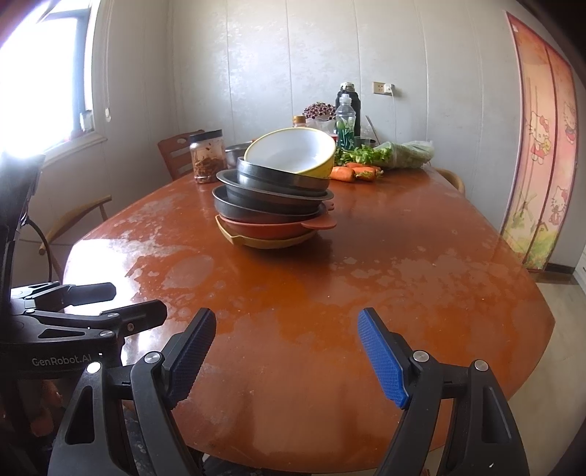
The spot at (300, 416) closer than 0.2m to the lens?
yes

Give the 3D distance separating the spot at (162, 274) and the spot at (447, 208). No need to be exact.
0.50m

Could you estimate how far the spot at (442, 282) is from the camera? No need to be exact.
0.20m

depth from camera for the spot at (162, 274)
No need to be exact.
0.24m

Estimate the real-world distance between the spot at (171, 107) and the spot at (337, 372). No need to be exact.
1.79m

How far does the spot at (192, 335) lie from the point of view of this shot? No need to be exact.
0.09m

